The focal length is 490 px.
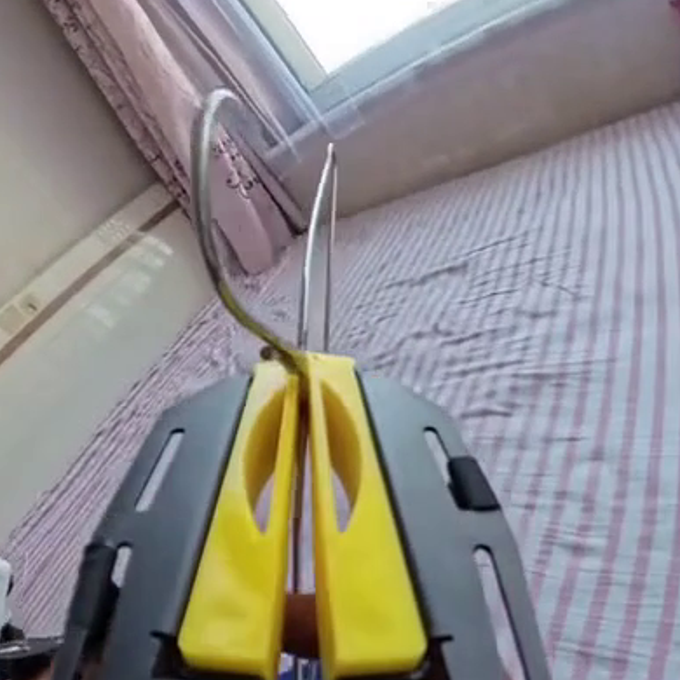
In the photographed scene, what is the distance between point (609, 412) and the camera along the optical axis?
0.751 m

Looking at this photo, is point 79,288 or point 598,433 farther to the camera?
point 79,288

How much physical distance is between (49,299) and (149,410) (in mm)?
756

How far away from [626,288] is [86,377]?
2165 mm

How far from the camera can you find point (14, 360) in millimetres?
1906

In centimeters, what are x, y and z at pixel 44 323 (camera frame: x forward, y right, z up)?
(202.8, -136.9, 9.1)

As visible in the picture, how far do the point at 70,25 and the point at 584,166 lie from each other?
8.291ft

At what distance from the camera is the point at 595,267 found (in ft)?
3.456

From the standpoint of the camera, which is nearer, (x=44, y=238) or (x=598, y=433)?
(x=598, y=433)

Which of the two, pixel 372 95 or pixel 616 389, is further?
pixel 372 95

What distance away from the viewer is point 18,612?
48.67 inches

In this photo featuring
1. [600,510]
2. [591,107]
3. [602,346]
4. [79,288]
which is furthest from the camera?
[79,288]

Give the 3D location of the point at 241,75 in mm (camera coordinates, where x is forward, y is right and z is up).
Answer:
(2288, -486, 1357)

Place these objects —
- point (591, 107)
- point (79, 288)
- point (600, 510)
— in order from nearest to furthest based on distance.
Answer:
point (600, 510), point (591, 107), point (79, 288)

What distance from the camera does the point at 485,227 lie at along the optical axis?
1512 millimetres

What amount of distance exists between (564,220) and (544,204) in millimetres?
155

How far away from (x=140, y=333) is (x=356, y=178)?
53.28 inches

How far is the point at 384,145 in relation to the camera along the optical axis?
226.9 centimetres

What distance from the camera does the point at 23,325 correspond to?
1.963 meters

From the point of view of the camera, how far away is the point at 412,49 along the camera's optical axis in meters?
2.125

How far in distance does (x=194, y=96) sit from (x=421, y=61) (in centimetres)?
108.8

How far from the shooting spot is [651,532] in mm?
561

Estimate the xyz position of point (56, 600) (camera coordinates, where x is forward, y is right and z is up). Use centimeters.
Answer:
(123.0, -87.4, -80.4)
